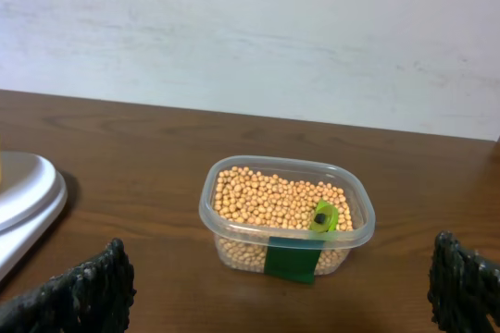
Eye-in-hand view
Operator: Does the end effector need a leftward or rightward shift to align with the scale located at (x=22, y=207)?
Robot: left
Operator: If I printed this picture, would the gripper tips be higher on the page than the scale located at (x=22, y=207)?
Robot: no
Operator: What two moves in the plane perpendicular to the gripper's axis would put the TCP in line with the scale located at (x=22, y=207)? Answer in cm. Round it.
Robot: 23 left, then 8 down
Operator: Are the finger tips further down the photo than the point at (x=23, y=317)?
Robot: no
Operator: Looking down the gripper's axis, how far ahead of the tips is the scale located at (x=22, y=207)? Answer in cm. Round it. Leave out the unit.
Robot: 16
